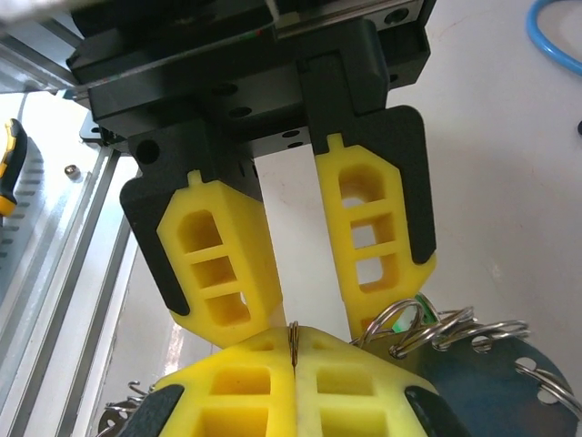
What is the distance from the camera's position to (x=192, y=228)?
0.312 ft

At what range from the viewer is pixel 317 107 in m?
0.084

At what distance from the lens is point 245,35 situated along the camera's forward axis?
8.1 centimetres

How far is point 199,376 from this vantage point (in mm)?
67

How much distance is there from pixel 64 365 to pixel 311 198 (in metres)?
0.203

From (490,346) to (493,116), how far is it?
26.3 cm

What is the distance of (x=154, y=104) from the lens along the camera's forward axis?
86 mm

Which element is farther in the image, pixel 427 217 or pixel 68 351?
pixel 68 351

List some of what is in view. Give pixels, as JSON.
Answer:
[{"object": "thin steel split ring", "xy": [294, 336]}]

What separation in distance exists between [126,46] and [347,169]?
58 millimetres

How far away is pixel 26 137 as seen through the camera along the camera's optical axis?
31.0cm

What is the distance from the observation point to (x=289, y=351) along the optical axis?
7.6 cm

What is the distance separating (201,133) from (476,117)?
0.948 feet

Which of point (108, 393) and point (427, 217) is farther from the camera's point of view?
point (108, 393)

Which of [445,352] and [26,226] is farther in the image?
[26,226]

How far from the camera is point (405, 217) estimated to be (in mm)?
89

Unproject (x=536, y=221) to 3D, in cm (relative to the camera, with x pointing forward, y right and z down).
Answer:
(25.7, 18.0, 0.2)

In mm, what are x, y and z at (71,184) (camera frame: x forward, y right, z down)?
(294, -181, -28)
